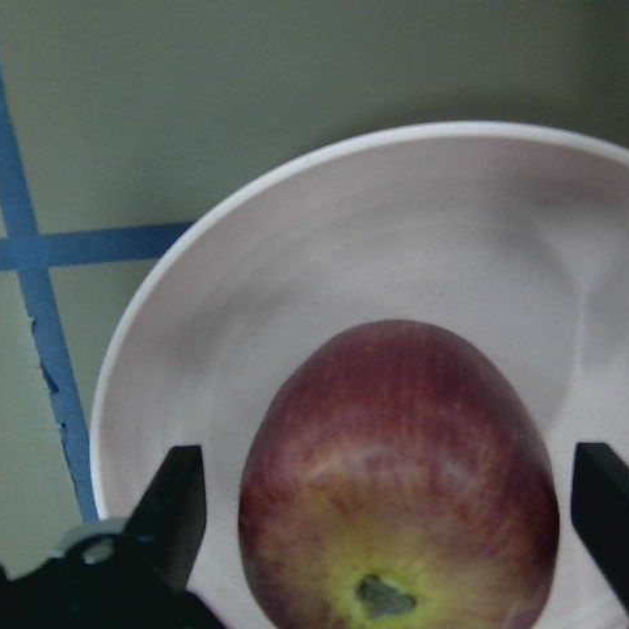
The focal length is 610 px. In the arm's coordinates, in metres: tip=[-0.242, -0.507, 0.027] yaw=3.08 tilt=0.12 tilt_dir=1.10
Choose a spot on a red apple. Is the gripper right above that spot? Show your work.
Red apple: pixel (400, 507)
Where the gripper would land: (386, 460)
Offset right in the image: about 0.002 m
Offset up in the image: about 0.013 m (measured parallel to the ground, though from here the point appears below the landing spot)
Image right, in the arm's axes = (cos(yaw), sin(yaw)) = (cos(3.08), sin(3.08)) = (-0.998, 0.062)
Image up, in the arm's axes = (-sin(yaw), cos(yaw)) = (-0.062, -0.998)
Move = offset right * image right + offset up * image up = 0.002 * (-0.998, 0.062) + 0.013 * (-0.062, -0.998) = (-0.003, -0.013) m
Target = tip + move = (-0.242, -0.507) + (-0.003, -0.013) = (-0.245, -0.520) m
Length of the move = sqrt((-0.003)^2 + (-0.013)^2) = 0.013 m
Lined up (within 0.02 m)? 0.013 < 0.02, so yes
